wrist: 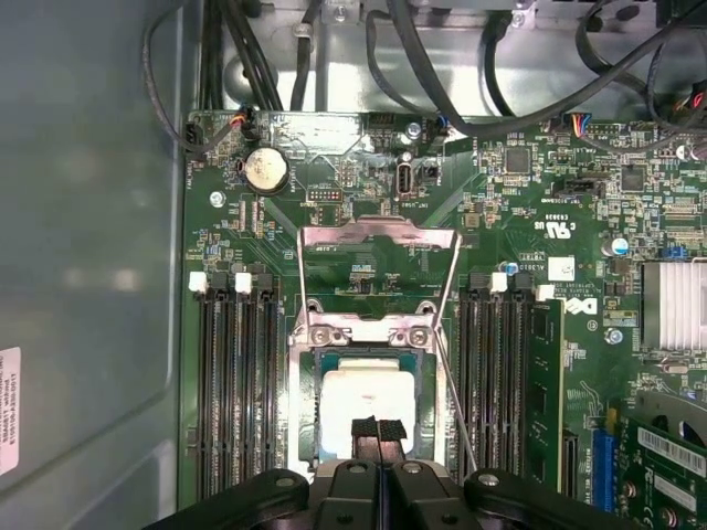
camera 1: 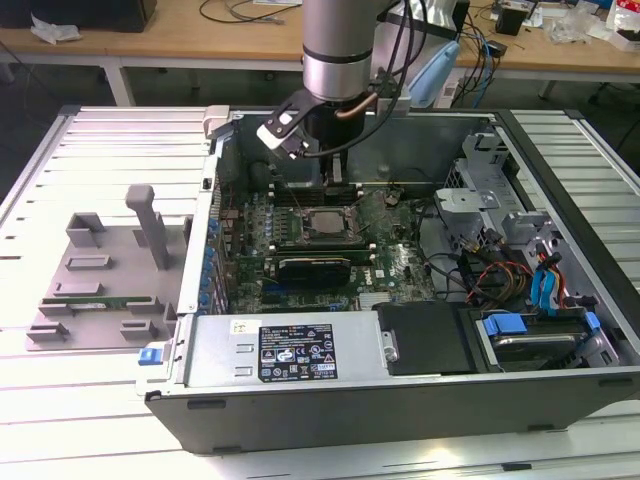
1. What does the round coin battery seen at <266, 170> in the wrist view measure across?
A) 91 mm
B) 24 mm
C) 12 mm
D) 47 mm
B
